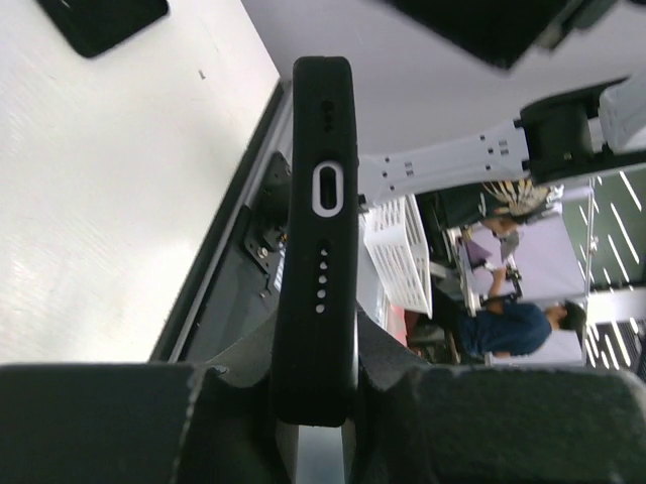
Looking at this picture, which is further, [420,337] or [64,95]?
[420,337]

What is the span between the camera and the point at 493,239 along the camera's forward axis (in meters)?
3.724

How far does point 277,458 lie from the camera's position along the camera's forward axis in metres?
0.071

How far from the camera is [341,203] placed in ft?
0.234

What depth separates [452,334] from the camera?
317.4cm

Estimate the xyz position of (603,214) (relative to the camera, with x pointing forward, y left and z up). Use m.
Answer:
(3.938, -2.790, 0.341)

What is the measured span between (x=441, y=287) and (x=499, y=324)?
2.399ft

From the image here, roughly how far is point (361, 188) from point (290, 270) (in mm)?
420

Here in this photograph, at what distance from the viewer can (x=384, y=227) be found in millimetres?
890

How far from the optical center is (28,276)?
0.894 feet

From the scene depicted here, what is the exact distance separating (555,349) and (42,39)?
4478 mm

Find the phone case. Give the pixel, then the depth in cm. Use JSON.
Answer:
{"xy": [315, 252], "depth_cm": 6.8}

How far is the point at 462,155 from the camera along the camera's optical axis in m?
0.446

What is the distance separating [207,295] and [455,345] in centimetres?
310.0

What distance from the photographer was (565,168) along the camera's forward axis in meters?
0.410

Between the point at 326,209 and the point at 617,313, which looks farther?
the point at 617,313

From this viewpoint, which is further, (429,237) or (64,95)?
(429,237)

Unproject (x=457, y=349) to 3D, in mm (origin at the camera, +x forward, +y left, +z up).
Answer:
(3228, -1081, -828)
